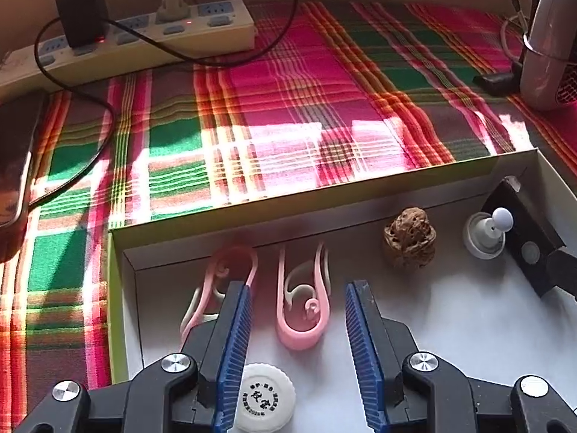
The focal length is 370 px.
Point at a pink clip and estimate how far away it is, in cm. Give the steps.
Pixel: (302, 327)
Edge pixels: (277, 296), (328, 296)
Span in the image = 328 - 277 = 51 px
True span ≈ 2.1 cm
Distance = focal length × true span / span in the image = 370 × 2.1 / 51 = 15.2 cm
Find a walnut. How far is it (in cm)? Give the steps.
Pixel: (409, 237)
Edge pixels: (409, 207), (409, 267)
Span in the image = 267 - 207 = 60 px
True span ≈ 2.7 cm
Distance = focal length × true span / span in the image = 370 × 2.7 / 60 = 16.7 cm
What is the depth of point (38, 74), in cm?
25.3
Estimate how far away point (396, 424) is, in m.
0.064
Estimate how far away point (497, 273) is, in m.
0.177
